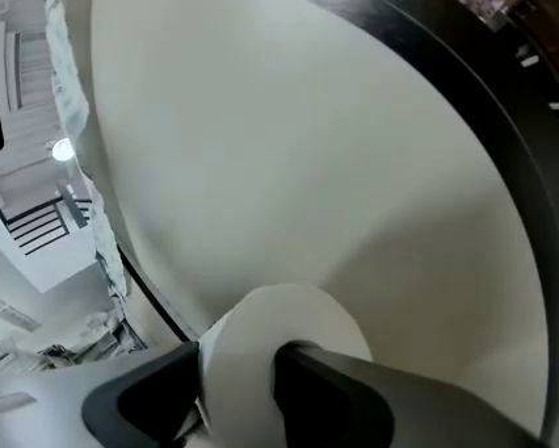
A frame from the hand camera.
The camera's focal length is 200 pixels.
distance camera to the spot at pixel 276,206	118 millimeters
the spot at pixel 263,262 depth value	152 millimeters
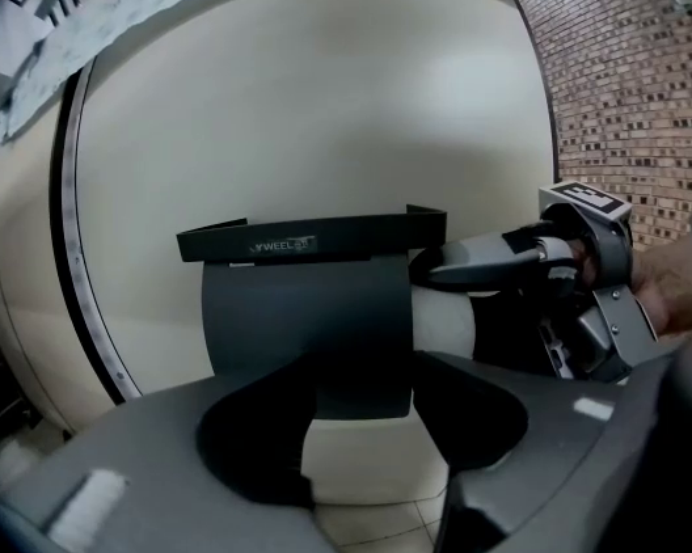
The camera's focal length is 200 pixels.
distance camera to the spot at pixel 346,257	107 millimeters
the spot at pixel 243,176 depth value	189 millimeters
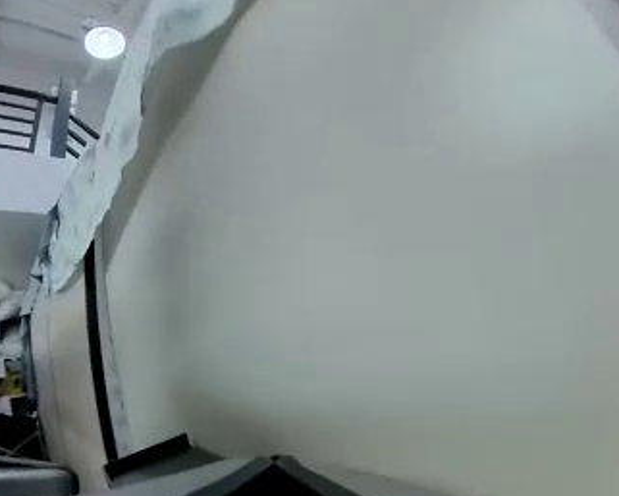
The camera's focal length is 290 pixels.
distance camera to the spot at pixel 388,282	133 millimeters
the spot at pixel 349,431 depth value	136 millimeters
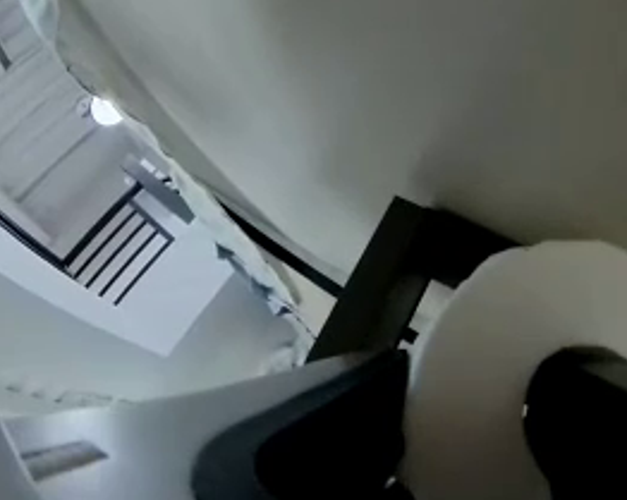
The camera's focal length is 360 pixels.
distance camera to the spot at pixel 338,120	149 millimeters
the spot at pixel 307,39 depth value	111 millimeters
